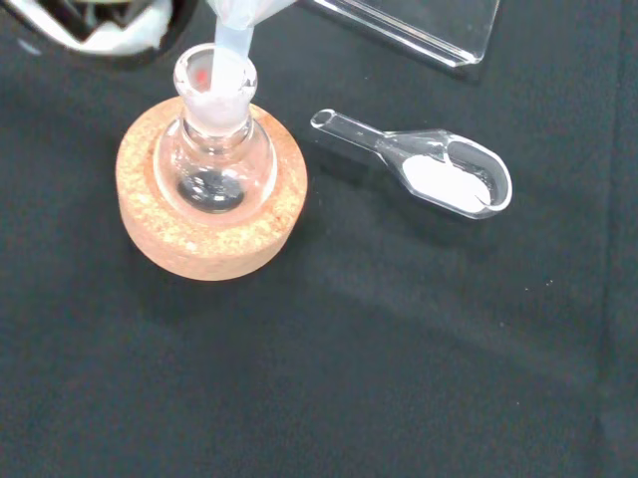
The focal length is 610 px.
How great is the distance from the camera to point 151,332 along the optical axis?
250 millimetres

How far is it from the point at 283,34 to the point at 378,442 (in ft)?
0.702

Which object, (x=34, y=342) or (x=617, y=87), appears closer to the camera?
(x=34, y=342)

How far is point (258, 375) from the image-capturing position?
25.4cm

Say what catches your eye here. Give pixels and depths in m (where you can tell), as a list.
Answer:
- round-bottom flask (214, 160): 0.237 m
- glass scoop (431, 174)

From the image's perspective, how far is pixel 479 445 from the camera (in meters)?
0.267

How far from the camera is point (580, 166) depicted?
34.8 centimetres

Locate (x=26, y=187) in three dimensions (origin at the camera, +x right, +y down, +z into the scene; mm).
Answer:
(-125, -22, 260)

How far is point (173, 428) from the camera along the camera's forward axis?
23.8cm

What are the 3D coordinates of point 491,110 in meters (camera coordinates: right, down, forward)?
(0.096, -0.074, 0.347)

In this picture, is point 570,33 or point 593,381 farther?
point 570,33

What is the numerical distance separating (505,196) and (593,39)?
0.161 meters

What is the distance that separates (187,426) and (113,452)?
2.8 cm

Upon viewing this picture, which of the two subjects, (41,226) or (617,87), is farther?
(617,87)

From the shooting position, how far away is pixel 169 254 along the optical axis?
24.5 cm

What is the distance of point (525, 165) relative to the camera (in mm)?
337

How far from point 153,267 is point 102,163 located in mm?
54

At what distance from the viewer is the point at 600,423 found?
11.29 inches
